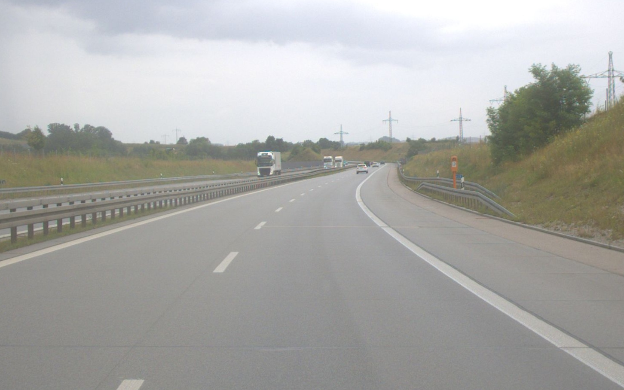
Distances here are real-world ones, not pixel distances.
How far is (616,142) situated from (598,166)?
182 inches

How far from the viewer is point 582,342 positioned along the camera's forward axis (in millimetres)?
13424

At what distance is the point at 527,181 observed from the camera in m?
73.8

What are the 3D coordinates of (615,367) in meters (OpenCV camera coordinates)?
(2.41, 1.37, 11.71)

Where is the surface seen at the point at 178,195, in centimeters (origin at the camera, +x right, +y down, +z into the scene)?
(-550, 1, 6048)

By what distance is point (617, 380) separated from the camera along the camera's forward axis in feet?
35.9

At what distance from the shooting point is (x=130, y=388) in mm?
10302

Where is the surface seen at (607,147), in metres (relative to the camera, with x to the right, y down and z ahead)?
(12.40, -2.00, 61.68)

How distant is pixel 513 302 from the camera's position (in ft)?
57.3

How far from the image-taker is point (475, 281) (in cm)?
2075

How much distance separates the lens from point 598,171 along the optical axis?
56.6 meters

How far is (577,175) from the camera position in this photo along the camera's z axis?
199ft

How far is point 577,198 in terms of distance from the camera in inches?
1957
